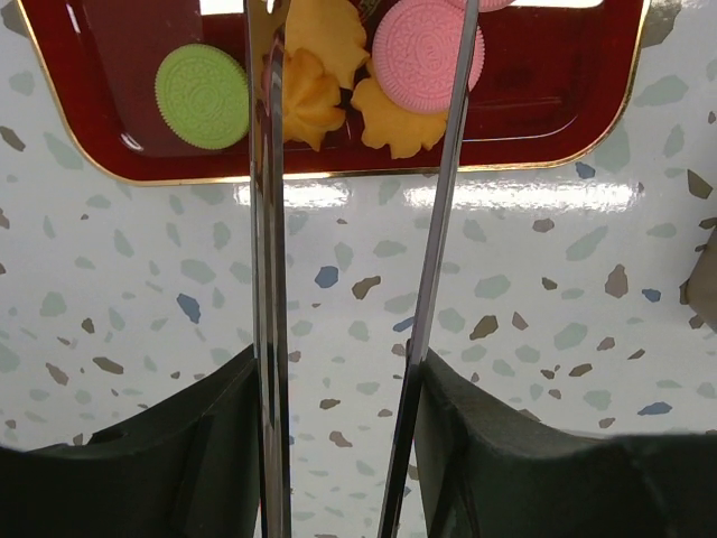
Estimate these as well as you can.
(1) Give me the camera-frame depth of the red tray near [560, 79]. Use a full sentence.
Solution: Relative to the camera, the red tray near [560, 79] sits at a depth of 0.185 m.
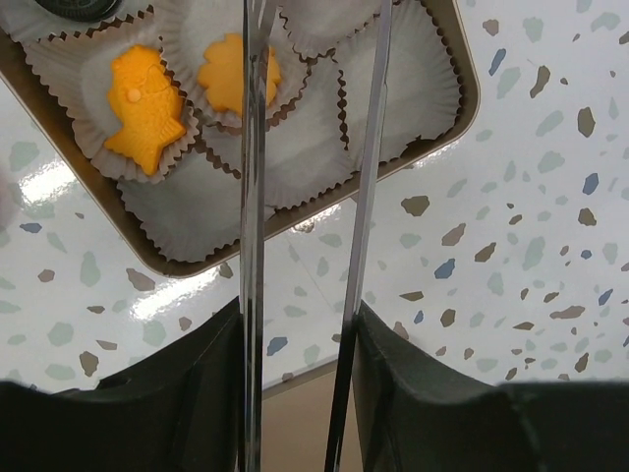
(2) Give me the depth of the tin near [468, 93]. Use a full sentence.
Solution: Relative to the camera, the tin near [468, 93] sits at a depth of 0.192 m.
